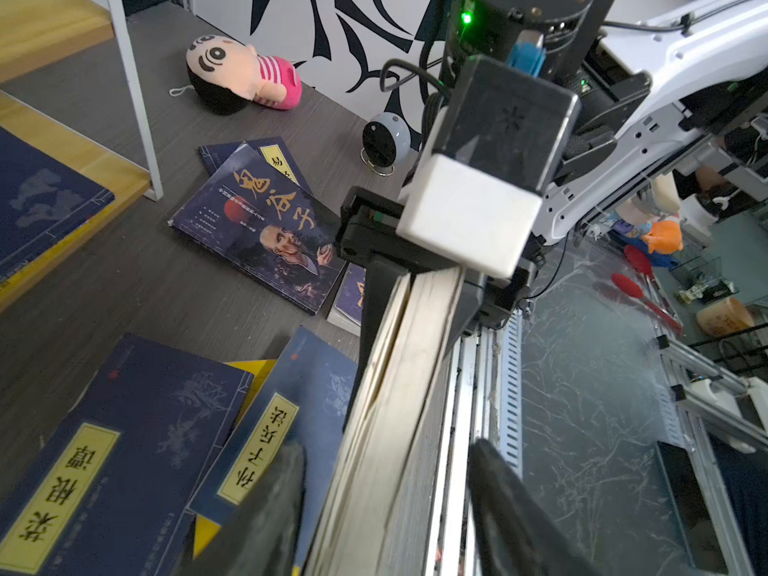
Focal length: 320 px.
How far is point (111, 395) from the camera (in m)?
0.296
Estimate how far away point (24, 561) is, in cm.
23.4
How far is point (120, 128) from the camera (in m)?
0.452
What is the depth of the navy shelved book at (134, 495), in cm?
26.0
